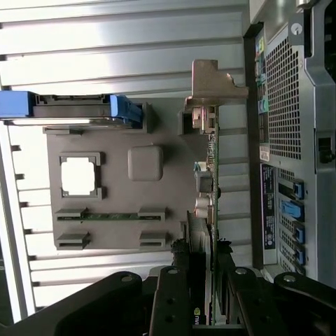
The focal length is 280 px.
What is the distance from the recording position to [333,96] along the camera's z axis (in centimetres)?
19.8

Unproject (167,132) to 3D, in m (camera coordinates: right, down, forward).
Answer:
(0.000, -0.047, 0.371)

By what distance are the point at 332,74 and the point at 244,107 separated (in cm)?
11.8

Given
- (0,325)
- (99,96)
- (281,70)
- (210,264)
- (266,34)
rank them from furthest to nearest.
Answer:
1. (0,325)
2. (266,34)
3. (281,70)
4. (99,96)
5. (210,264)

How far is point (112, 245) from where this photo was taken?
0.392m

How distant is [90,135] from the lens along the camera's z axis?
0.378 meters

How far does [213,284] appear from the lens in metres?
0.128

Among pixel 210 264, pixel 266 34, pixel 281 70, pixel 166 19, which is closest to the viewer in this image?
pixel 210 264

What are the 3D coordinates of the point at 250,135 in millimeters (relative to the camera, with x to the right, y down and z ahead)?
(107, -42, 353)

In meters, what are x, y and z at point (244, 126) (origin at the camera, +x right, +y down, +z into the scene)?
(0.102, -0.056, 0.364)

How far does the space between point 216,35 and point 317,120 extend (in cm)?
20.9

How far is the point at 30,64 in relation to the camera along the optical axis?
14.80 inches

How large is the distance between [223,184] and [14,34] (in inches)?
13.40

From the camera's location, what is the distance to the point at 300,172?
9.20 inches

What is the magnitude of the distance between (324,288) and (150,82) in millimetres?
325

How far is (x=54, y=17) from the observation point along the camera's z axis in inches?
14.43

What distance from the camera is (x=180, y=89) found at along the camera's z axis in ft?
1.195

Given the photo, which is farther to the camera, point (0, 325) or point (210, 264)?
point (0, 325)

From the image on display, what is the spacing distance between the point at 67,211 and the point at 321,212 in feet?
0.997

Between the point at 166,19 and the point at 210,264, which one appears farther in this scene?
the point at 166,19

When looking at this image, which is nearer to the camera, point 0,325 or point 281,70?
point 281,70

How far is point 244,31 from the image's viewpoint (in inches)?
13.24

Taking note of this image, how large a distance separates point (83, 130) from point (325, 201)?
30.1 cm
